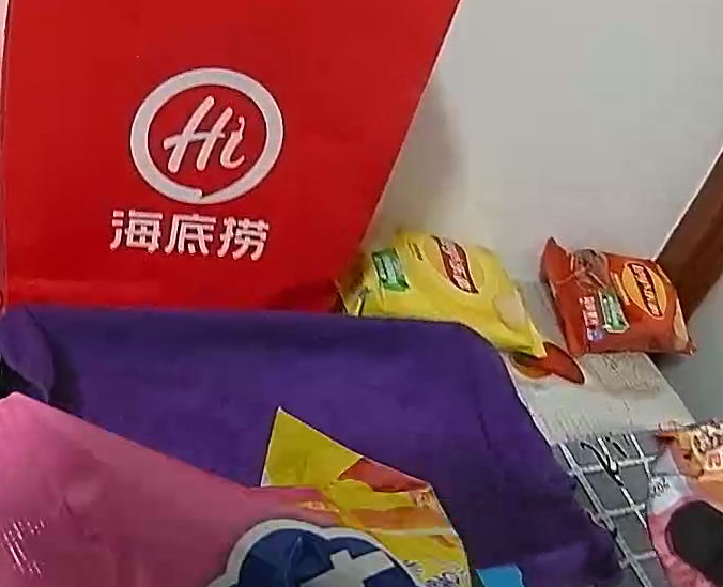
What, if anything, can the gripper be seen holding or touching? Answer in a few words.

No gripper is clearly visible

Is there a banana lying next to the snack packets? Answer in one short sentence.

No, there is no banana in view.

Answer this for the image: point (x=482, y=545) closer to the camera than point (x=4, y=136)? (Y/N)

N

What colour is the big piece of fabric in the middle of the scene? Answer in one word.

Purple

